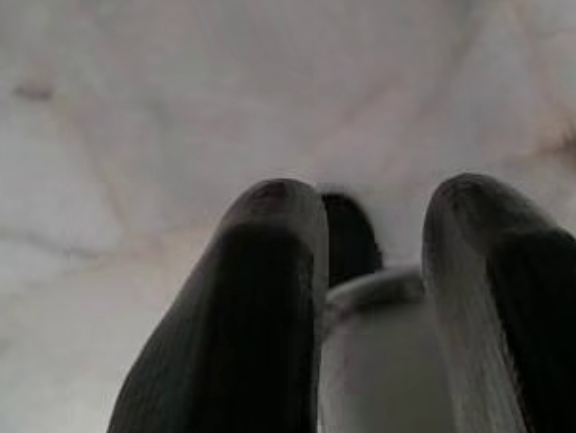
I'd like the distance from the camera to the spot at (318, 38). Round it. 66 centimeters from the camera.
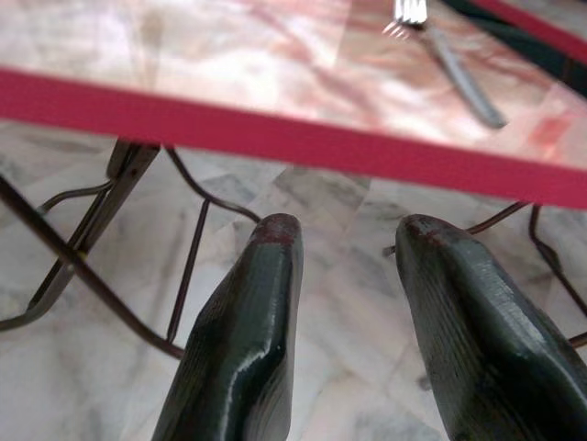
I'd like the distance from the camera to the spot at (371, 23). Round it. 23 centimeters from the camera.
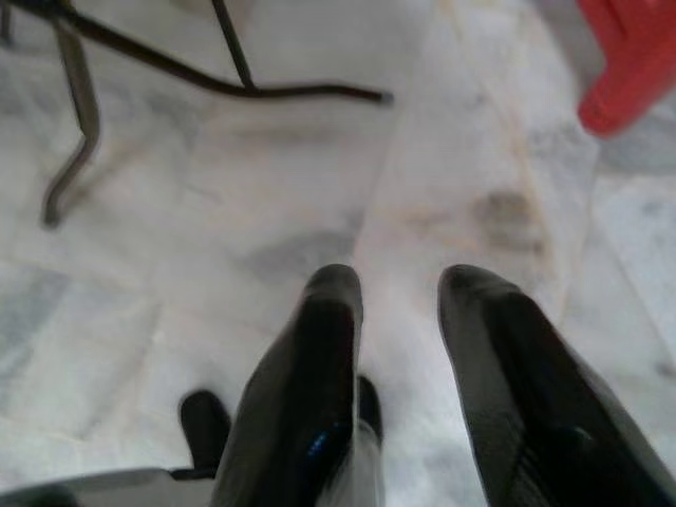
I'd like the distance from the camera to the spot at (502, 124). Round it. 72 centimeters from the camera.
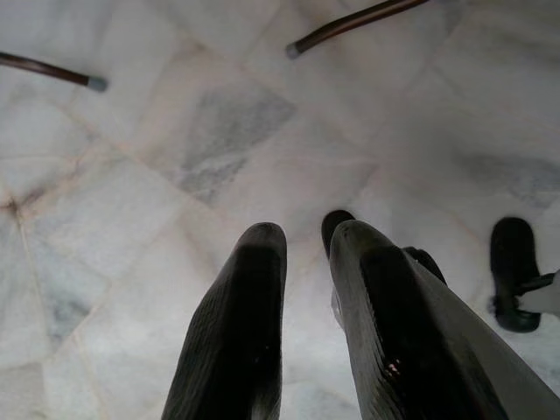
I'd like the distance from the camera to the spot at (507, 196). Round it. 64 centimeters from the camera.
